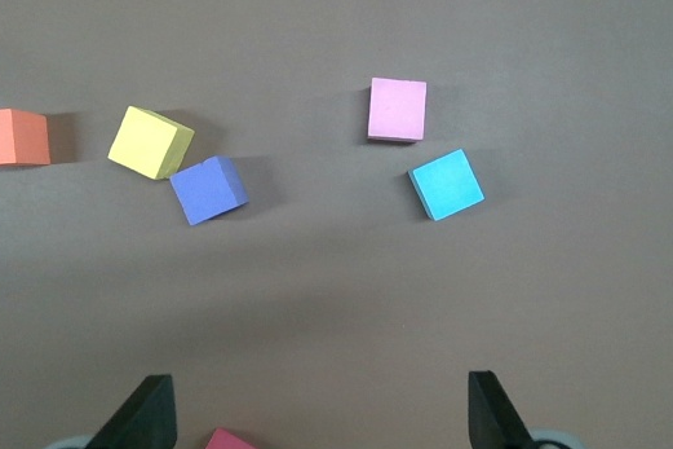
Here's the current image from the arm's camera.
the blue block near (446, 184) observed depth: 53.9 cm
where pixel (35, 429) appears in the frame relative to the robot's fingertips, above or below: below
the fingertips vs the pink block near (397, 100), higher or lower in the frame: lower
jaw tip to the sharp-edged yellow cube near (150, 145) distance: 45.0 cm
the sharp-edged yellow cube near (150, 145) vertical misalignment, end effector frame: 7.0 cm up
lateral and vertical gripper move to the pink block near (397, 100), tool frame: 5.9 cm to the right; 11.8 cm up
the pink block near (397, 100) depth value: 53.6 cm
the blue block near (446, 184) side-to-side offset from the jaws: 11.2 cm to the right
